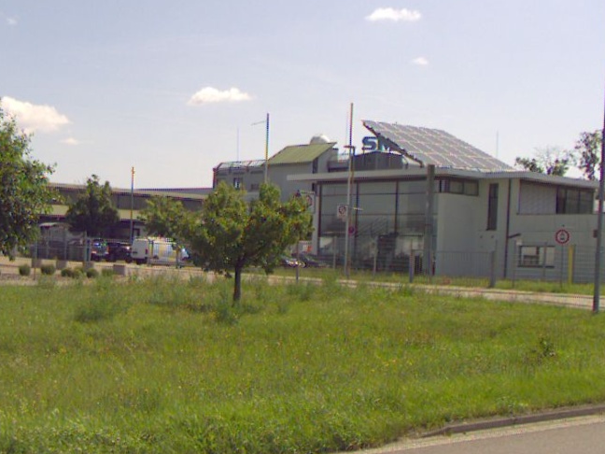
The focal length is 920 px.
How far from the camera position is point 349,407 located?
335 inches

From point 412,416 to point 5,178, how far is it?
34.0 feet

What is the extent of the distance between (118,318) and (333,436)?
943 cm

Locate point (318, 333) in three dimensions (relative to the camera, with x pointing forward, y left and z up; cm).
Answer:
(1836, -27, -201)

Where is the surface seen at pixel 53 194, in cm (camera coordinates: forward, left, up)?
(1822, 502, 66)

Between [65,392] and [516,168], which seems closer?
[65,392]

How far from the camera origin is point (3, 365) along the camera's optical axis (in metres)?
12.4

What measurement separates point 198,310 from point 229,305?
64 cm

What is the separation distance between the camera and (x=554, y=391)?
10.7 metres

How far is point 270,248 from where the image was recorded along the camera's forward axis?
23503mm

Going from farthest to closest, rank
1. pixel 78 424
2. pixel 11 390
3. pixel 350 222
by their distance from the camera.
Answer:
pixel 350 222, pixel 11 390, pixel 78 424

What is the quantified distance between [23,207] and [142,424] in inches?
445

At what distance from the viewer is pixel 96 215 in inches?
3042

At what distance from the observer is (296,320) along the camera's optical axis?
19.6 meters

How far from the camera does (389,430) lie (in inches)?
331

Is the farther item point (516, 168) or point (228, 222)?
point (516, 168)

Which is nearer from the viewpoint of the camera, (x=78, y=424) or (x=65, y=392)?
(x=78, y=424)

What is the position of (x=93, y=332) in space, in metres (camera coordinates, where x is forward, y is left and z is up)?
(15.71, 3.62, -1.76)

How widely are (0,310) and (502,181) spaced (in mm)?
52719

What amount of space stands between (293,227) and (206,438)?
51.1ft

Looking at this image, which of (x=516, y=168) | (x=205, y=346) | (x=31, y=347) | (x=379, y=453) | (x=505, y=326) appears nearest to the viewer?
(x=379, y=453)

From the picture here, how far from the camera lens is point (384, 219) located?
71283 mm

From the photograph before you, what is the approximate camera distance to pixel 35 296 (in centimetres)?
1931
